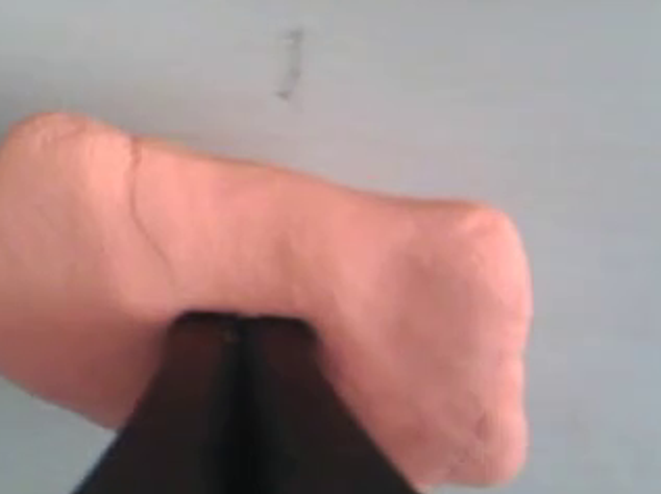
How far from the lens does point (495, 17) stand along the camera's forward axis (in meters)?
0.134

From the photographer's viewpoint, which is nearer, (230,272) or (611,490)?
(230,272)

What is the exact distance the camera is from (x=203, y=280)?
0.378ft

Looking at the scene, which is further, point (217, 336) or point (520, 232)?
point (520, 232)

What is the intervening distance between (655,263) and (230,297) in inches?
2.33

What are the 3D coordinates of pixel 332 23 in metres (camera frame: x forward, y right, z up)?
(0.137, 0.000, 0.030)

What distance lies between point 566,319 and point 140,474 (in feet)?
0.252

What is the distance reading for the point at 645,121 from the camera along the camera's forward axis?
0.136 metres

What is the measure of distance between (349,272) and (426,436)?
0.021 metres

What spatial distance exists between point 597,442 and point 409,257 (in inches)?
1.92

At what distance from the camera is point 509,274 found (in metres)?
0.118

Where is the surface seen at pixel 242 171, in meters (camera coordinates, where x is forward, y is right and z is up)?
(0.119, -0.010, 0.009)

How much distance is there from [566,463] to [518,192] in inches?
1.51

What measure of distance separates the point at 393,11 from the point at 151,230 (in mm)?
46

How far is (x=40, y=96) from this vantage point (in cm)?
14.5

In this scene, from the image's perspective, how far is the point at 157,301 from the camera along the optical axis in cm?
11.5

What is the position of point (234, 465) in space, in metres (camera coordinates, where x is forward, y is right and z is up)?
(0.098, -0.009, -0.020)

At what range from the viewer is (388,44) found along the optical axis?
13.7cm

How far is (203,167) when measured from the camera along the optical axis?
0.118 meters

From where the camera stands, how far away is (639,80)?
13.4 cm

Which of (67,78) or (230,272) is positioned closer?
(230,272)
